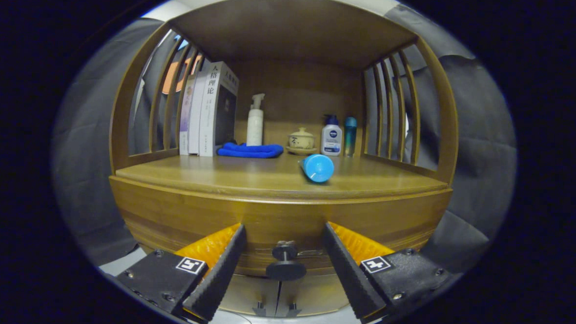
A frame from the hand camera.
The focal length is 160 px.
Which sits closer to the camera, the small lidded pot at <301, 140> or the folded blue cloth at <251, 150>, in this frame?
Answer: the folded blue cloth
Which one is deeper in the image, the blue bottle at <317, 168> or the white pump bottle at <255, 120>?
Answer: the white pump bottle
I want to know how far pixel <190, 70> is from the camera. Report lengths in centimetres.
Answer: 28.2 centimetres
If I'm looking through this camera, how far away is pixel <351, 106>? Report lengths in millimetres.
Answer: 476 millimetres
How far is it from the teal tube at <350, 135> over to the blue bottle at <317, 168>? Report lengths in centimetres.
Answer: 36.9 centimetres
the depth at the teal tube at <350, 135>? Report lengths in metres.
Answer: 0.474 metres
